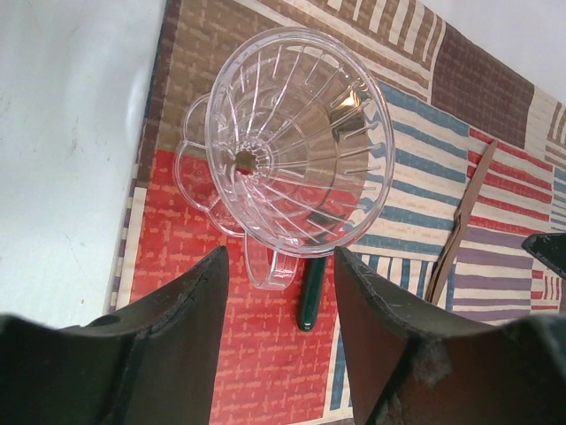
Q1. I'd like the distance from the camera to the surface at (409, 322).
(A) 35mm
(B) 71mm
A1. (B)

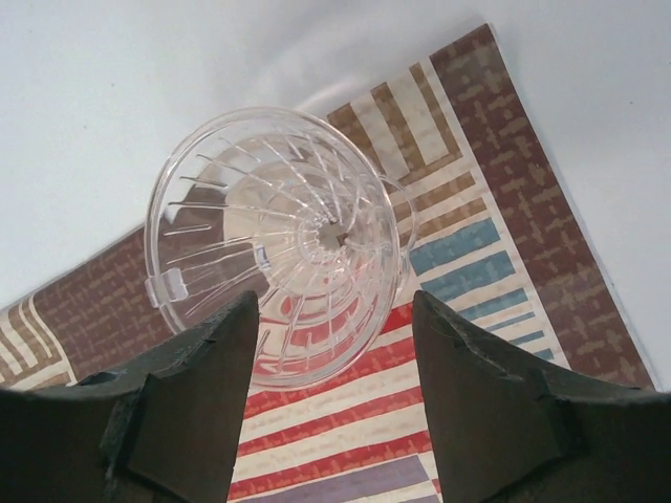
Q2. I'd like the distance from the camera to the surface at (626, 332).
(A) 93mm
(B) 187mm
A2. (B)

